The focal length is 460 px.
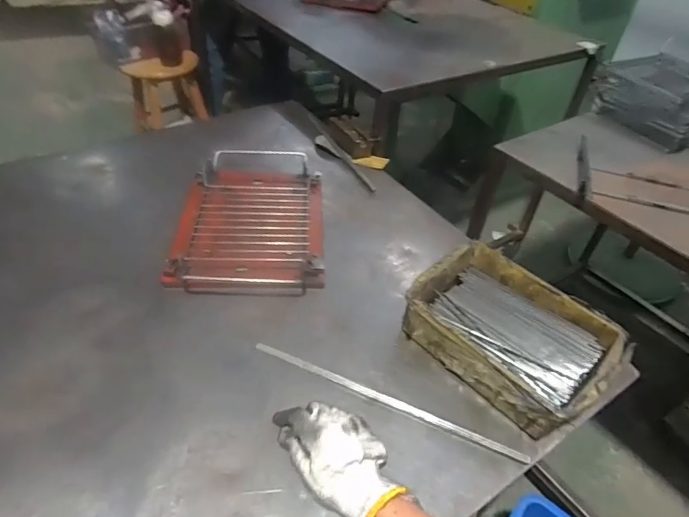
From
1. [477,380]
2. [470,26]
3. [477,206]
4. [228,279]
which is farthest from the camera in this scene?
[470,26]

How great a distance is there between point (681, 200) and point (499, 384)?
19.19 inches

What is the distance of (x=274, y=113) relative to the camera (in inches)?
43.42

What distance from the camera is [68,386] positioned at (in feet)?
1.808

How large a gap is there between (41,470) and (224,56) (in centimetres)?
183.8

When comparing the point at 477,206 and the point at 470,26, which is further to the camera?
the point at 470,26

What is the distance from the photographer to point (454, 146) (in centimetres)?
213.5

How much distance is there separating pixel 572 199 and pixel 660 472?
979mm

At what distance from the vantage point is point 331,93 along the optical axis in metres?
2.534

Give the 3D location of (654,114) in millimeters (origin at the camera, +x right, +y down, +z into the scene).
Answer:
(610, -282, 902)

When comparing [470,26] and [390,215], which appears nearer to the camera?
[390,215]

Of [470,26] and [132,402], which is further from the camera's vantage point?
[470,26]

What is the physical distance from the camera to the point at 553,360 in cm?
59.9

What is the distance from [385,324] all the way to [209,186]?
0.428 metres

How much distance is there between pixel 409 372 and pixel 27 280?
55.7 cm

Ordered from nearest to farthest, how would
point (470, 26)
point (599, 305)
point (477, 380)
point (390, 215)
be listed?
1. point (477, 380)
2. point (390, 215)
3. point (470, 26)
4. point (599, 305)

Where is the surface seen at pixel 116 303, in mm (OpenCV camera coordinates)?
(-325, 65, 652)

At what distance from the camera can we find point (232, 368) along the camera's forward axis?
0.587 meters

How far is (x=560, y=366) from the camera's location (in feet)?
1.943

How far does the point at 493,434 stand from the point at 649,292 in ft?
5.476

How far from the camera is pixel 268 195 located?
0.849 m

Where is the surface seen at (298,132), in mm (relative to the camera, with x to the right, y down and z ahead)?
(-107, -291, 1062)

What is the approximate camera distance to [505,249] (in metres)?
1.823
